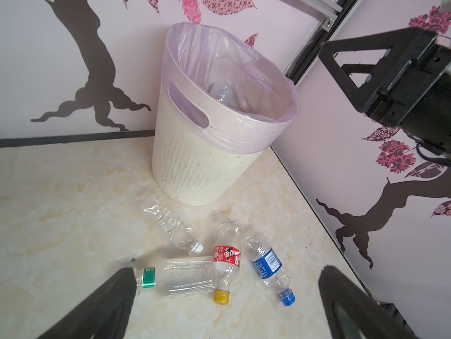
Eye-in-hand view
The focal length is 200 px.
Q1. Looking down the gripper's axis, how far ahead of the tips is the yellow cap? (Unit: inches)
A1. That'd be 6.7 inches.

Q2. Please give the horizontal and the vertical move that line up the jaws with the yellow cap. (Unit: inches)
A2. The offset is 0.2 inches left and 11.3 inches down.

